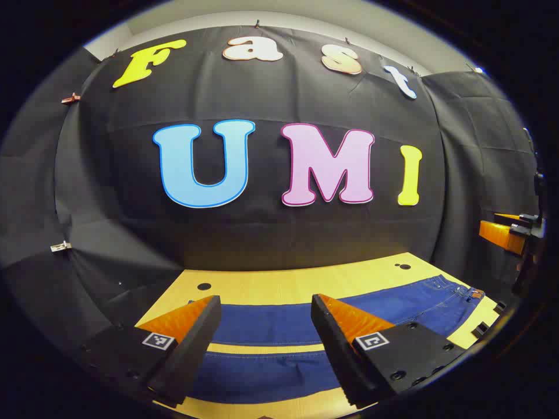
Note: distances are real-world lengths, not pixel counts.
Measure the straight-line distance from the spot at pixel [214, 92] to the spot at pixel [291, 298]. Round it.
I'd say 76 cm.
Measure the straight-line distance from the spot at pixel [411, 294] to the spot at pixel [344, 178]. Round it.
I'd say 52 cm.
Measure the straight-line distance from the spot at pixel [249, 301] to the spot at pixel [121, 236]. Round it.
I'd say 54 cm.
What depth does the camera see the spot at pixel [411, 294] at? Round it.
Maybe 46 cm.
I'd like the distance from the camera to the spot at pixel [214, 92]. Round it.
Close to 43 cm.
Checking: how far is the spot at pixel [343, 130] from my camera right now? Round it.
About 52 cm.
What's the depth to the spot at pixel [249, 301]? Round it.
51 cm or so.
